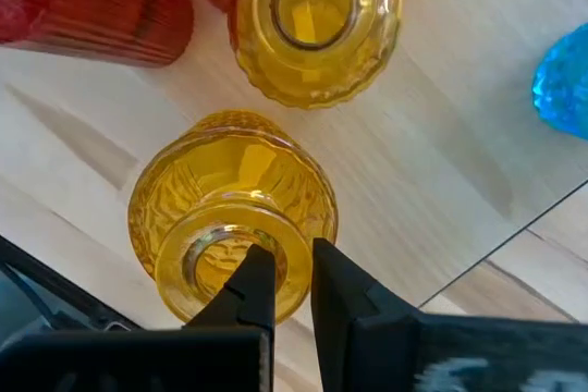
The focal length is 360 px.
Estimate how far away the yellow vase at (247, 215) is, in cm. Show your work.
Actual size ≈ 6.2 cm
Edge pixels: (157, 285), (316, 163)
Size in the image = √((316 - 157)² + (285 - 163)²) = 200 px
Depth = focal length × actual size / size in the image = 360 × 6.2 / 200 = 11.2 cm
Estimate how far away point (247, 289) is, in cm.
7.2
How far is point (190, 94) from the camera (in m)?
0.252
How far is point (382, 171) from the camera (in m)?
0.210
